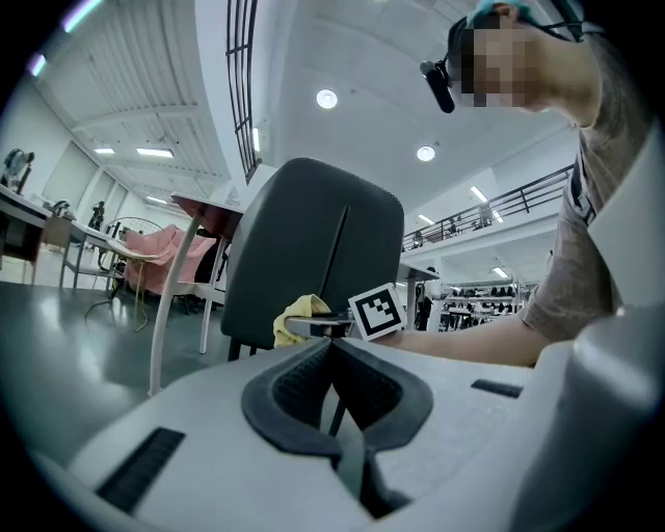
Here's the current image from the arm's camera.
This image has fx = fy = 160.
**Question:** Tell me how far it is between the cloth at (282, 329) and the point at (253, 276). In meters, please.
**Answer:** 0.112 m.

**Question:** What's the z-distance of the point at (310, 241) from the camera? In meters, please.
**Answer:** 0.302 m.

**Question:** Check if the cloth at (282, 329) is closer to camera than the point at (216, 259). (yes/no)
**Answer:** Yes.

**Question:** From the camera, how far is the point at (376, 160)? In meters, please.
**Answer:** 5.260 m.

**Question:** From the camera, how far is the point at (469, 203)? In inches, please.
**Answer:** 205.0 in.

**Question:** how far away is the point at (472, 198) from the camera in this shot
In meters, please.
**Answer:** 4.923 m.

